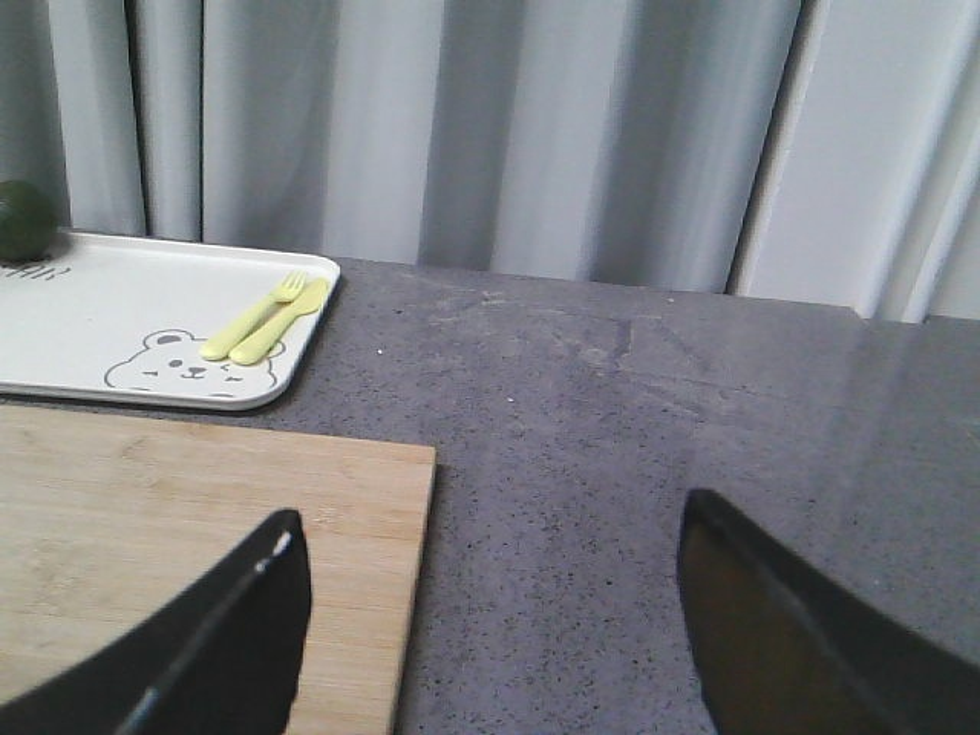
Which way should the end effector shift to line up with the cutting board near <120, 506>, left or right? left
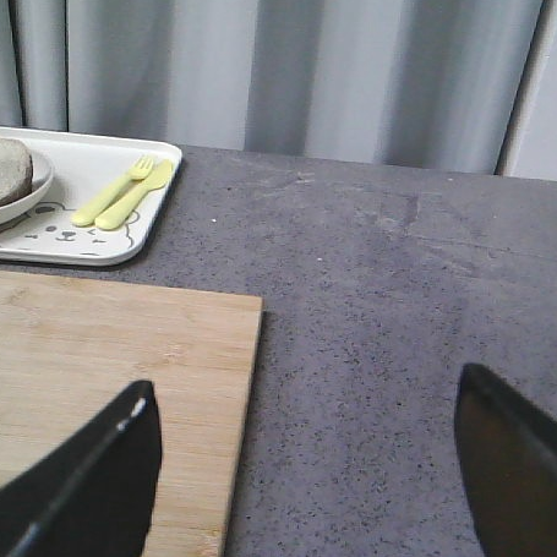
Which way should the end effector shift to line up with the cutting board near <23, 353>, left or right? left
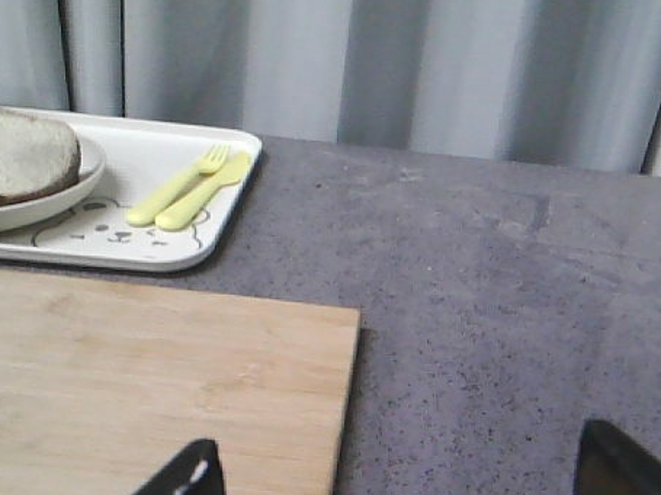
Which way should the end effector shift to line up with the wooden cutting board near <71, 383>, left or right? left
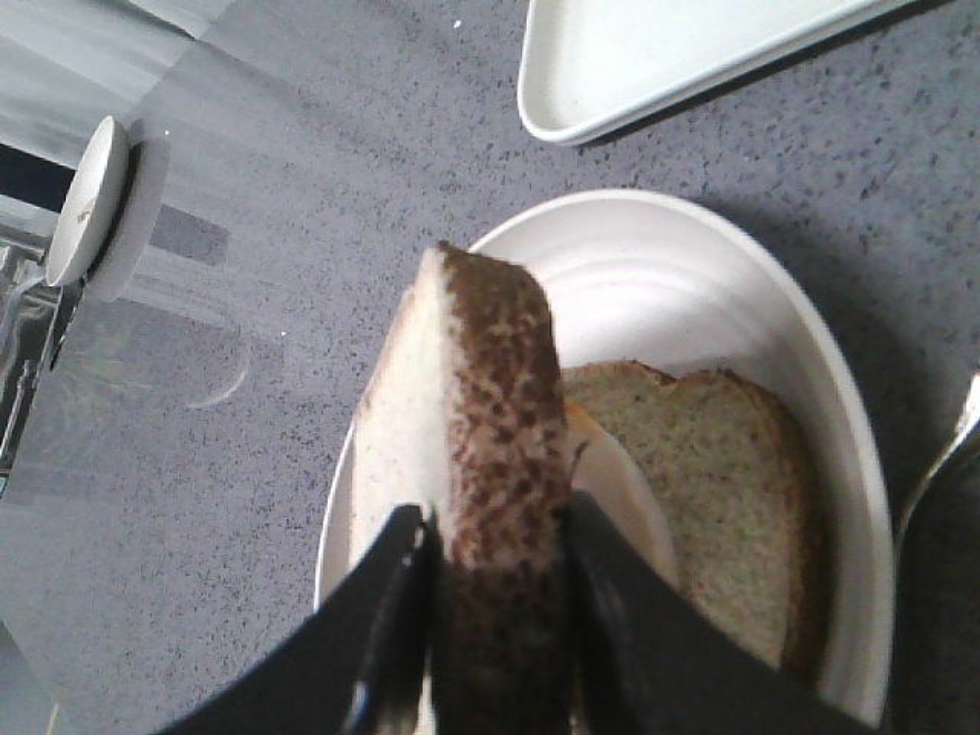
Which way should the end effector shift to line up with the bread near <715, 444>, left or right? right
